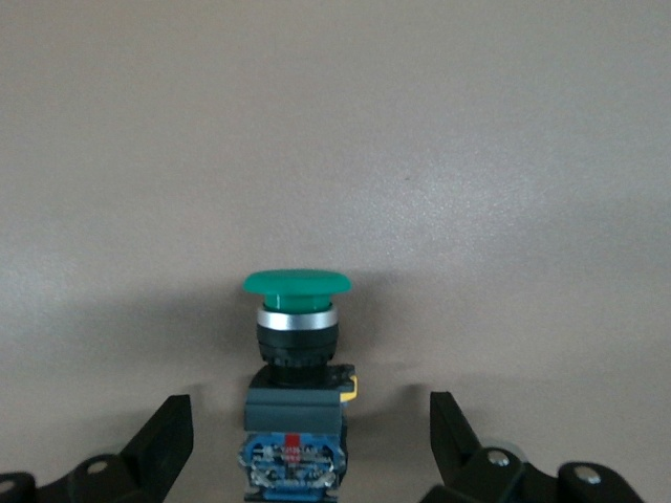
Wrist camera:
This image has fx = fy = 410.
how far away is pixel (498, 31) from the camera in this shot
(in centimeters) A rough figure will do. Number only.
16
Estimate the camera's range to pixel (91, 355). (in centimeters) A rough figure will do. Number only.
16
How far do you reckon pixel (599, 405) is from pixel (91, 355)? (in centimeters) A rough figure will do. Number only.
20
